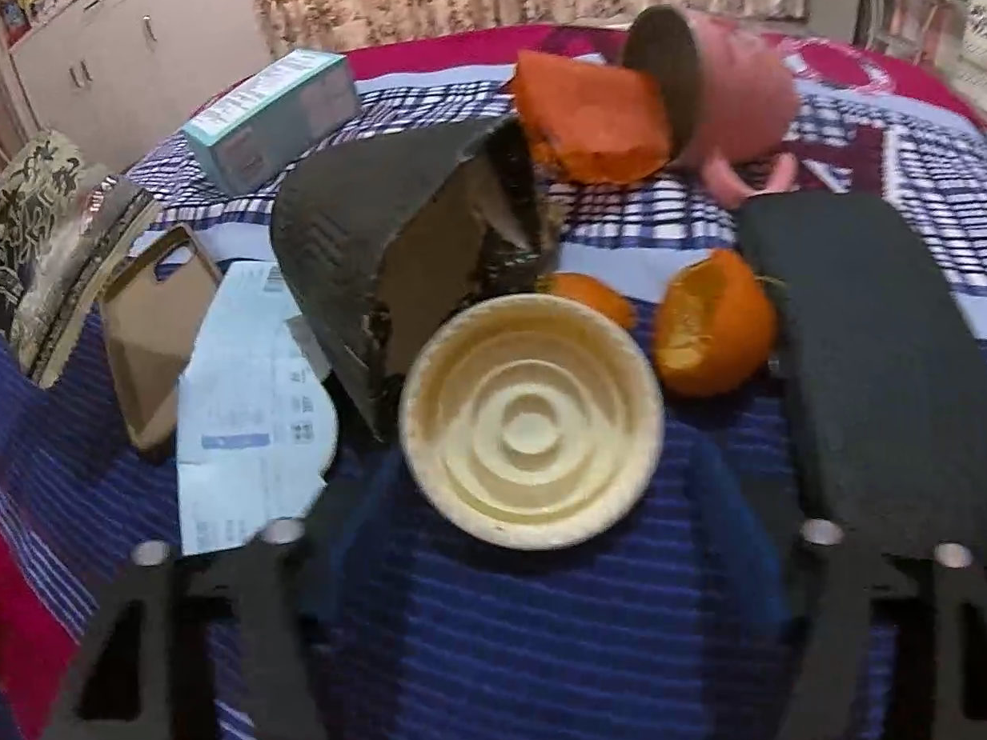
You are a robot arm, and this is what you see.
Q: the pale round lid, width
A rough figure will do. Write numbers in words.
A: Sixty-three millimetres
Q: Please report the distance between the lens and the pale round lid. A rough figure will do. Write numbers in words.
A: One hundred twenty-six millimetres
